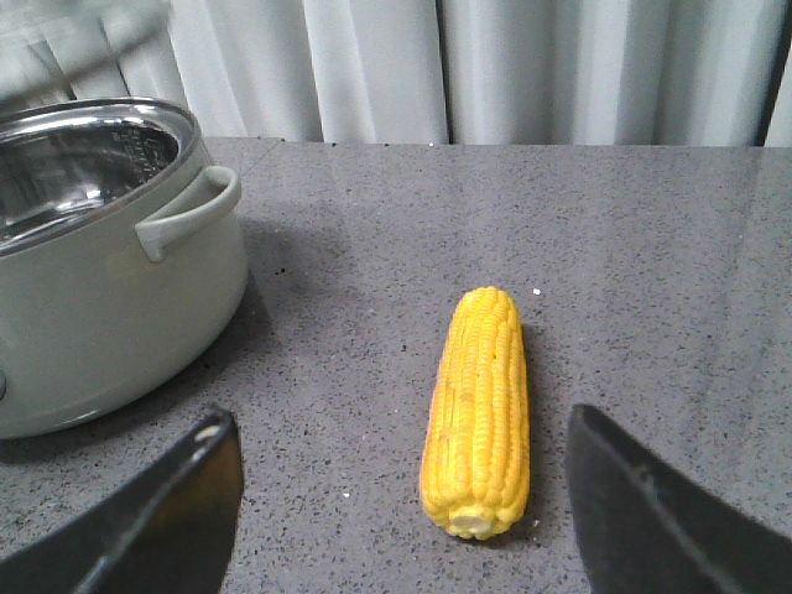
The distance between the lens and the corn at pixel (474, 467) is 27.1 centimeters.
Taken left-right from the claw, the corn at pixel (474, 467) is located 3.4 centimeters right.
